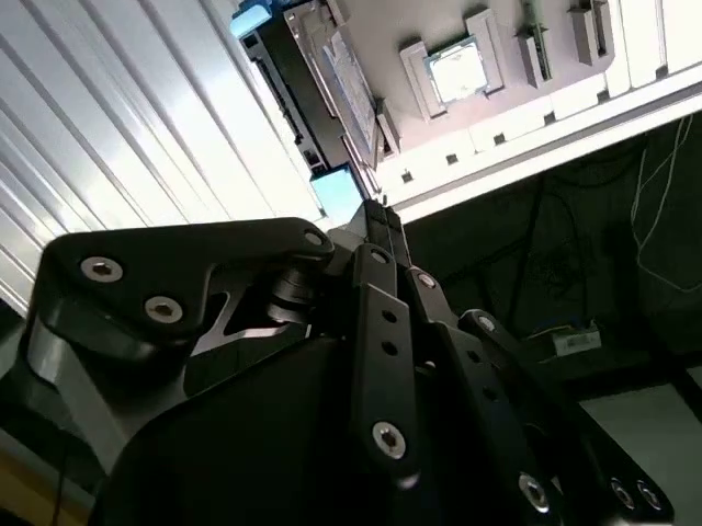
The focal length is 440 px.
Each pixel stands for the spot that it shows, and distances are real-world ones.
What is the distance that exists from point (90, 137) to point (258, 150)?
145mm

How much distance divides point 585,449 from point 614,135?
32.8 cm

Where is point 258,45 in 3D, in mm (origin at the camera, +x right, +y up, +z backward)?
(-38, 89, -178)

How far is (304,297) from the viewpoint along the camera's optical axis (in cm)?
11.3

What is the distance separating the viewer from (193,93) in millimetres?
342

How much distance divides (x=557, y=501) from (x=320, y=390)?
0.138 feet

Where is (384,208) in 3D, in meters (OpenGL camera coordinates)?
(0.013, 0.020, -0.164)

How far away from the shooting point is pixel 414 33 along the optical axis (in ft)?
0.993

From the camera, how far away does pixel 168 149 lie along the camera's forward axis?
1.211 ft

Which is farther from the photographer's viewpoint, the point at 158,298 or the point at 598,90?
the point at 598,90

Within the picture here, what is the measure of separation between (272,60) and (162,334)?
0.148m

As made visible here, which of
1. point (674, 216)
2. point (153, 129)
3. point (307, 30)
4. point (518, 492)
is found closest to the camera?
point (518, 492)

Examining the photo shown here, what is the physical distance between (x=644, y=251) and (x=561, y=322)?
1.119 ft

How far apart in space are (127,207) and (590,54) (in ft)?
1.296

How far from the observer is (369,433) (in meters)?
0.064

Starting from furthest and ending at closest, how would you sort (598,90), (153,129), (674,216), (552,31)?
(674,216) > (153,129) > (598,90) > (552,31)

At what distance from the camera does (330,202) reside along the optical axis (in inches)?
8.33

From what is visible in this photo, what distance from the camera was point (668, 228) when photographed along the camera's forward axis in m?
1.278

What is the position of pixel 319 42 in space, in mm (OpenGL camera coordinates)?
(-15, 106, -209)

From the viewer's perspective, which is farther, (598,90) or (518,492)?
(598,90)

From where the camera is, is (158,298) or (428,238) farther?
(428,238)

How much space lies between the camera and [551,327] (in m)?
1.496

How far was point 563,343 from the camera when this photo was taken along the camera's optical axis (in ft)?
4.982
